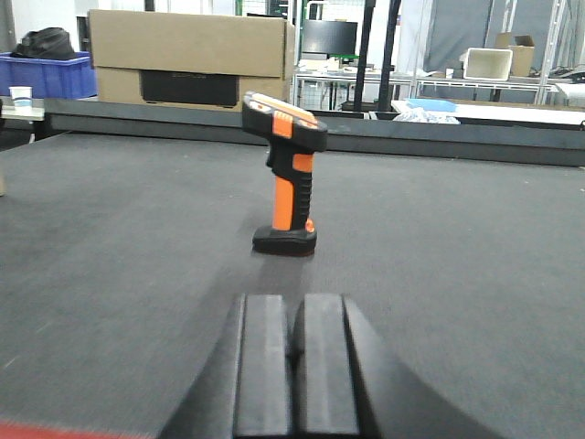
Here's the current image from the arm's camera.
larger camera distance the spot at pixel <466, 184> or the spot at pixel <531, 328> = the spot at pixel <466, 184>
the spot at pixel <217, 245> distance from lens = 22.0 inches
camera-to-spot at pixel <475, 135> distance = 41.9 inches
distance from camera to the spot at pixel <381, 162> = 39.6 inches
sensor-to-spot at pixel <505, 253> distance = 22.6 inches
the spot at pixel <531, 328> distance from the spot at pixel <475, 135> = 28.8 inches
distance from camera to the spot at pixel <24, 154> = 37.5 inches
